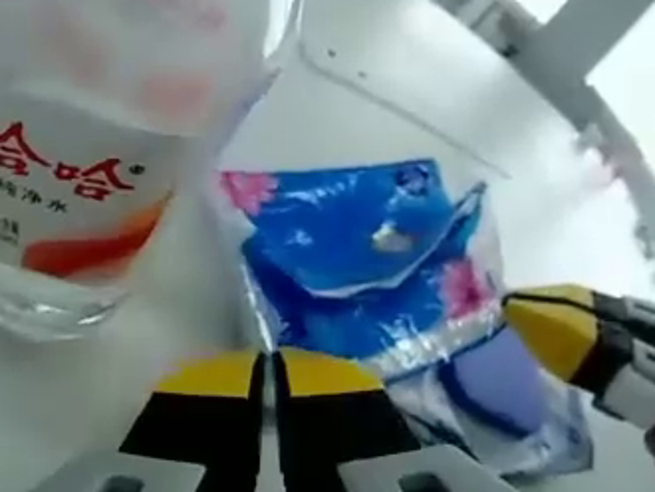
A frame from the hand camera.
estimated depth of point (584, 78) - 229 centimeters
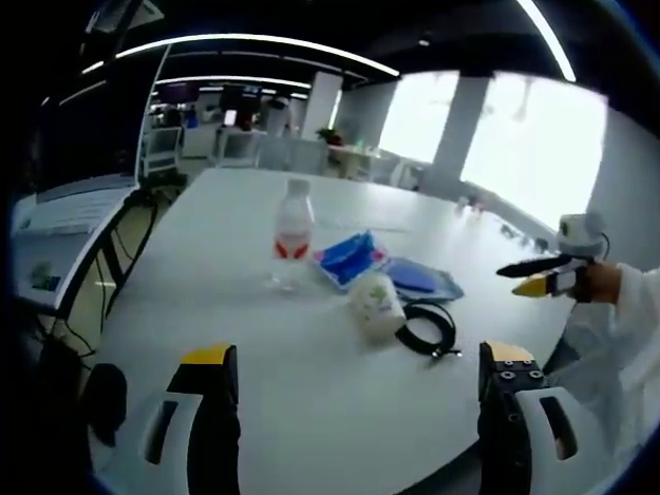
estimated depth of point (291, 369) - 24 centimeters
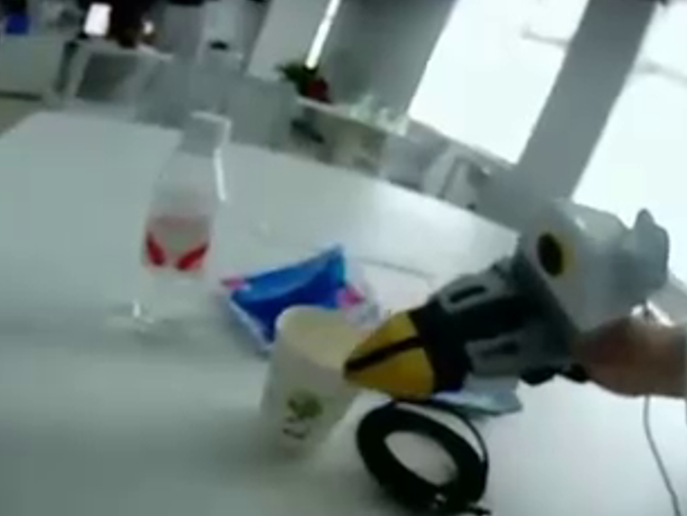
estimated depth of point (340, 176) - 121 centimeters
